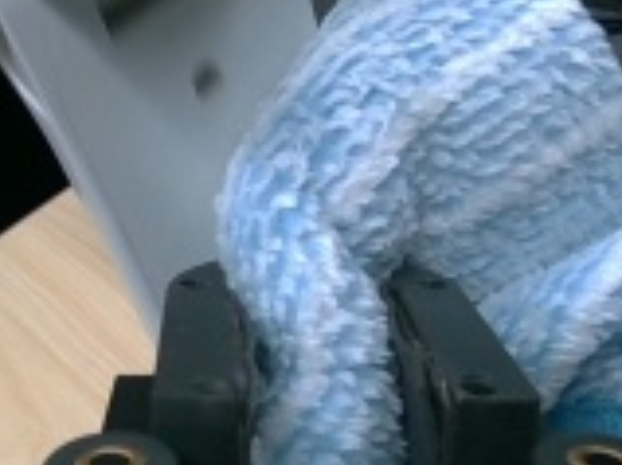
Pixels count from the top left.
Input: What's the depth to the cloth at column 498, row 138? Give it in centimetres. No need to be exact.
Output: Somewhere near 10 cm.
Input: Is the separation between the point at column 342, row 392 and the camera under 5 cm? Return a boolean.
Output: false
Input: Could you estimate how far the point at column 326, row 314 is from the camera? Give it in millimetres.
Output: I'd estimate 85 mm.
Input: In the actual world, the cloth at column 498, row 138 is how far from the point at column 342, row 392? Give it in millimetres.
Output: I'd say 35 mm.
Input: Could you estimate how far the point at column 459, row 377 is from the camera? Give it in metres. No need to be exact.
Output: Approximately 0.08 m.
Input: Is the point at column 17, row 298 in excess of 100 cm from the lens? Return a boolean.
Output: false
